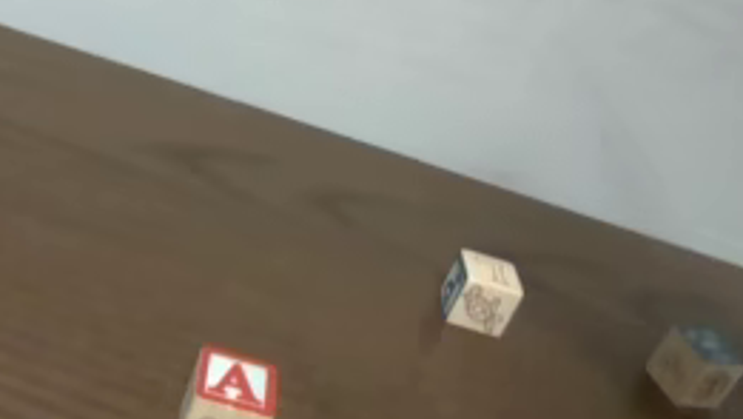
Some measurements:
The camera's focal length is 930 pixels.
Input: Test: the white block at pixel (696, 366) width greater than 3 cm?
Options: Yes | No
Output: Yes
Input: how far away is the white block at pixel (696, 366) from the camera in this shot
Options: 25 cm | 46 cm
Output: 46 cm
